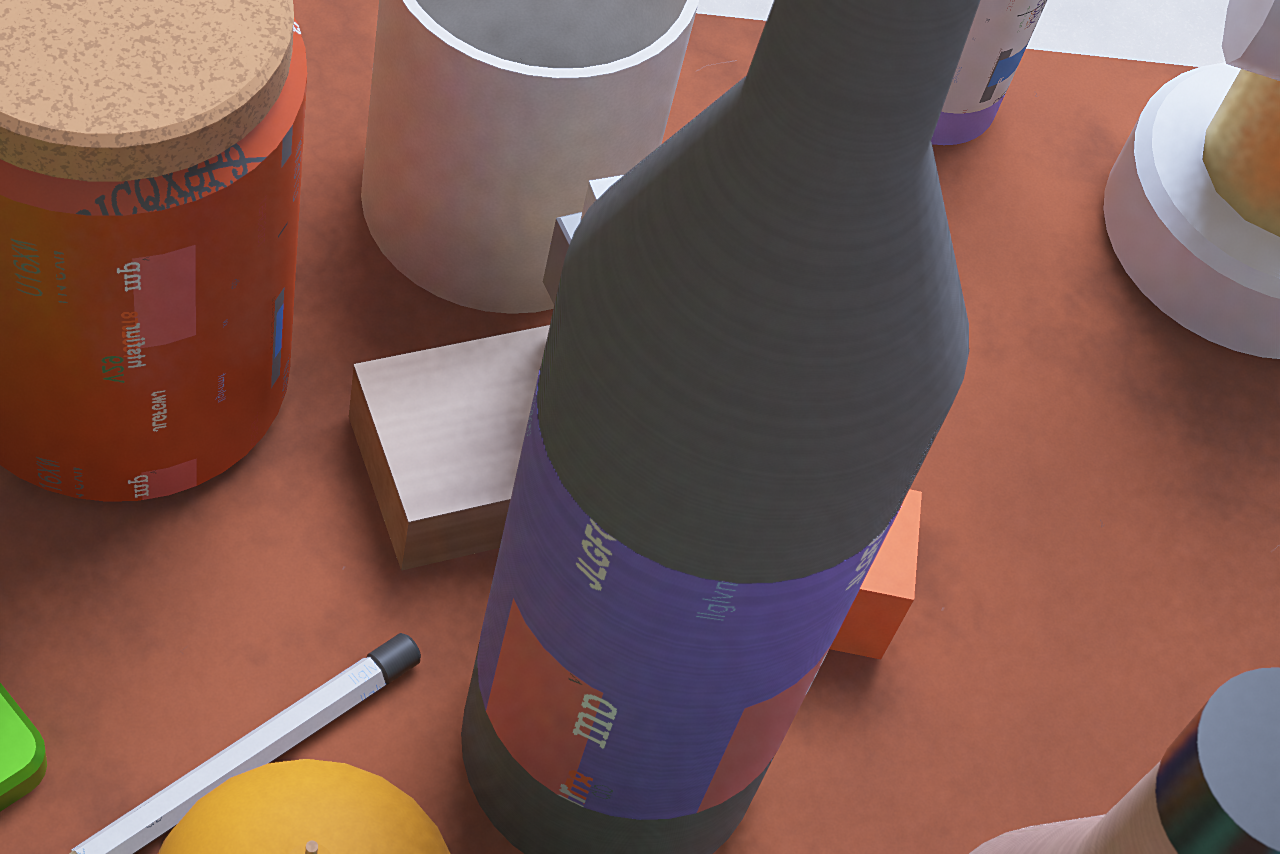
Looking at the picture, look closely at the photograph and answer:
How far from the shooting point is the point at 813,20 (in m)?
0.326

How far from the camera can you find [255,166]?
479mm

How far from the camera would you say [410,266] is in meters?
0.618

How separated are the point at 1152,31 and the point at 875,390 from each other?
1383 millimetres

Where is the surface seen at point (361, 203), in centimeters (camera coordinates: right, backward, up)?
(-8.0, -63.5, 6.5)

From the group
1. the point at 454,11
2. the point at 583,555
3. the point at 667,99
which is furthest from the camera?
the point at 454,11

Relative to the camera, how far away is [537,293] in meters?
0.616

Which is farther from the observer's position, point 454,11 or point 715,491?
point 454,11

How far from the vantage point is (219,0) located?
18.79 inches

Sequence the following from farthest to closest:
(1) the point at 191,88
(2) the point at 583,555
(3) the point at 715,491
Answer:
(1) the point at 191,88 > (2) the point at 583,555 > (3) the point at 715,491

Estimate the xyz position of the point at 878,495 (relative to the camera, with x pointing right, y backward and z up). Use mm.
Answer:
(43, -397, -12)

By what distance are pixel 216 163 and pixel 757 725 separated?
168mm

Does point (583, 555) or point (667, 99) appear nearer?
point (583, 555)

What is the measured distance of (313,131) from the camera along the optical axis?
2.121 feet

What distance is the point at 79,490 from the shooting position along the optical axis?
21.91 inches

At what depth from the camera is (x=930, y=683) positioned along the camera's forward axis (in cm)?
57.8

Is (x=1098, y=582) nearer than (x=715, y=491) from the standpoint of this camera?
No

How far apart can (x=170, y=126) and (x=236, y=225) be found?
0.126 feet

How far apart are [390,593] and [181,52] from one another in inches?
6.34

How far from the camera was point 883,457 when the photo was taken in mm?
384

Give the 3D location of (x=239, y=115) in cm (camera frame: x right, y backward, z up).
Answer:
(-8.5, -46.7, 6.6)

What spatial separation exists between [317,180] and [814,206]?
31.2cm

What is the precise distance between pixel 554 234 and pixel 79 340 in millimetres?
115
